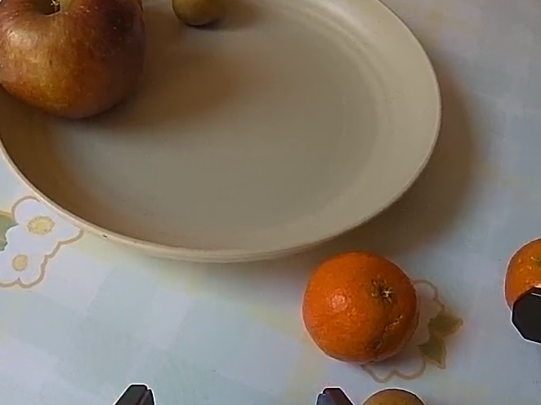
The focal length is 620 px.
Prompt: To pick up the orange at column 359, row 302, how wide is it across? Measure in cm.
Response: 4

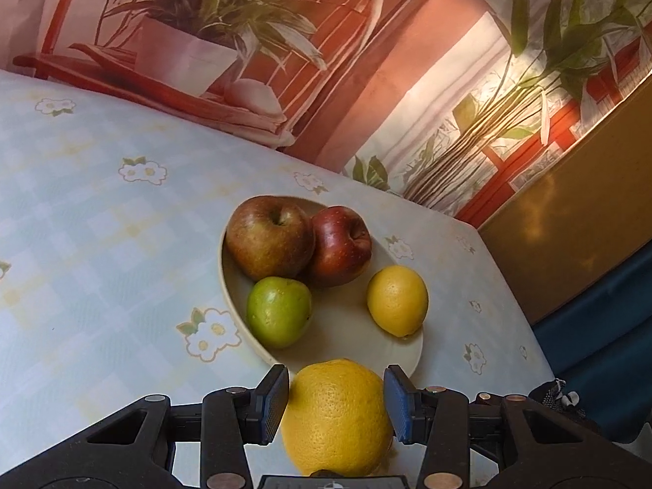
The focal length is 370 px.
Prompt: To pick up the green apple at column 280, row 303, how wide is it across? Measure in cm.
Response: 4

